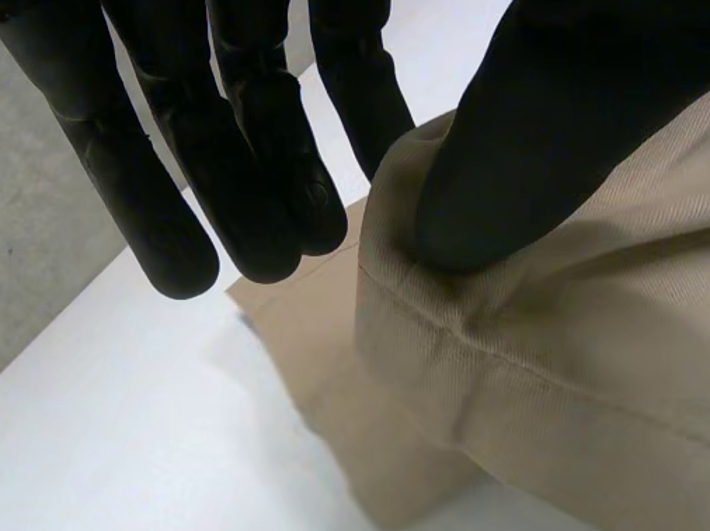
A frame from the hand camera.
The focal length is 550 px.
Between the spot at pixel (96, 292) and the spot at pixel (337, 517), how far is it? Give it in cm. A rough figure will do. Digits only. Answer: 53
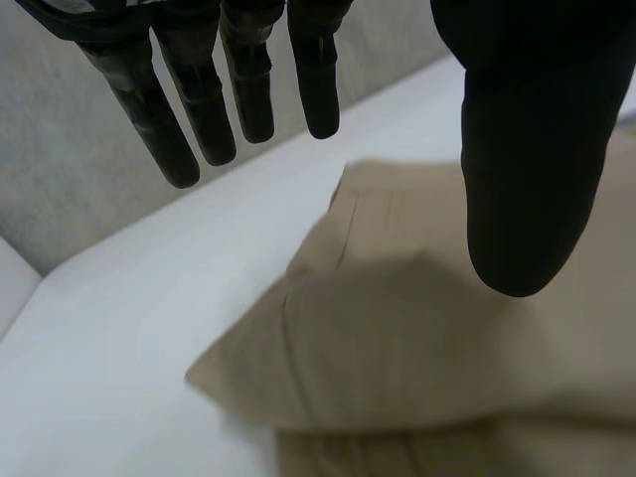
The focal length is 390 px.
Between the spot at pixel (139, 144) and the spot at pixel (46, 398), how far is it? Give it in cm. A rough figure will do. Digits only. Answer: 38
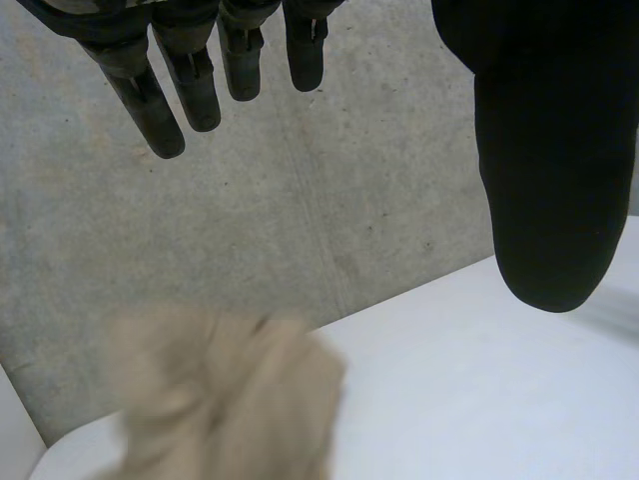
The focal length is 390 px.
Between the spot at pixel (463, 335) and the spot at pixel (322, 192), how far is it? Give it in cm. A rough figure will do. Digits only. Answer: 35
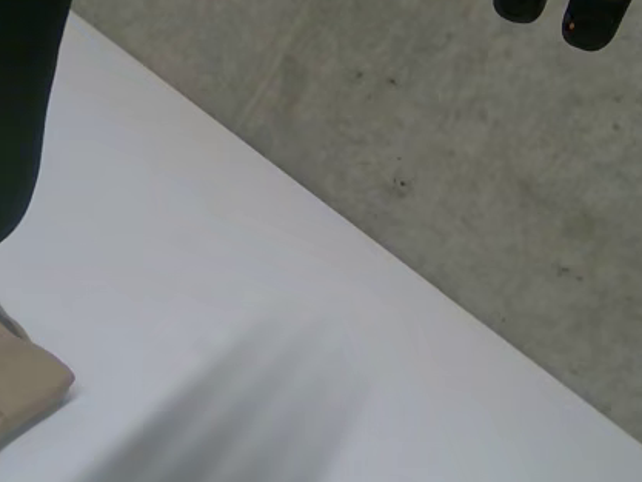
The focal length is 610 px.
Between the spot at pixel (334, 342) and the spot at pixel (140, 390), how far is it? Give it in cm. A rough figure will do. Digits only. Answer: 19
